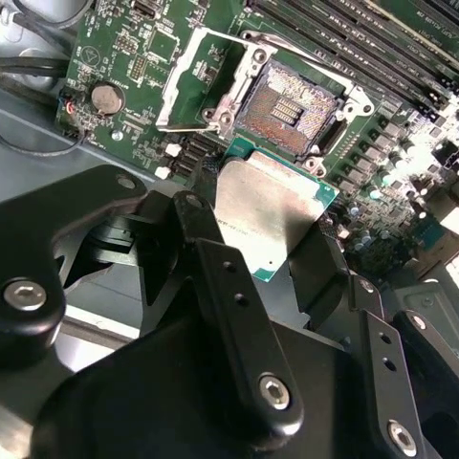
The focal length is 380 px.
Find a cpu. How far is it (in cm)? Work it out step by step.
Location: (267, 195)
Endpoints: (216, 186), (302, 236)
Span in the image = √((302 - 216)² + (236 - 186)²) = 99 px
Actual span ≈ 4.0 cm
Distance = focal length × actual span / span in the image = 380 × 4.0 / 99 = 15.4 cm
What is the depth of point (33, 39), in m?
0.26
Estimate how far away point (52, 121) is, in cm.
27.8
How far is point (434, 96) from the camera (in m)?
0.24
